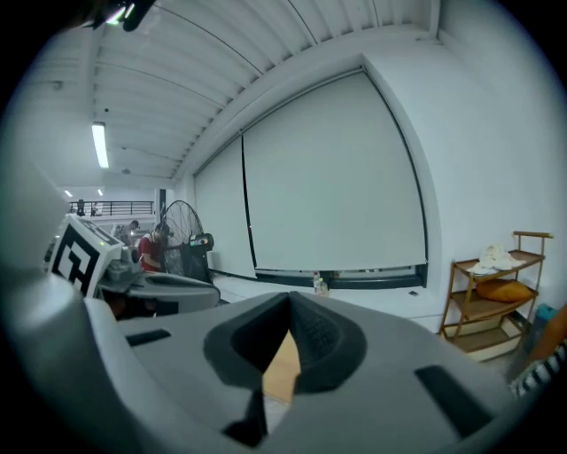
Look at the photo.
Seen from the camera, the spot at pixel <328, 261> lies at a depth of 119.6 cm.
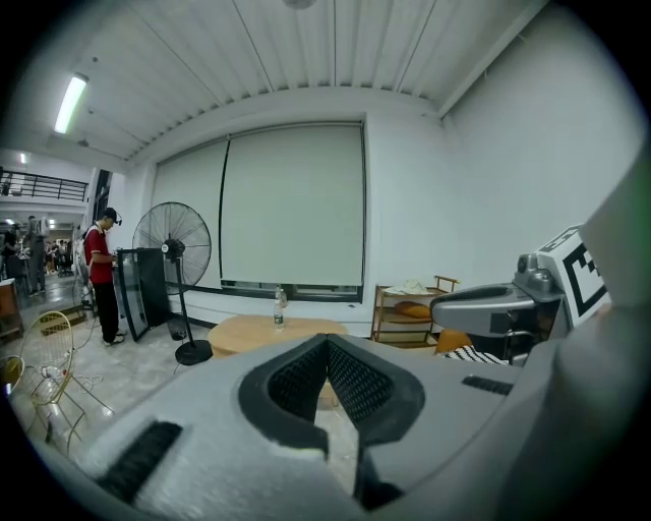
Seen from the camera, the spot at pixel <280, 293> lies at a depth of 161.9 cm.
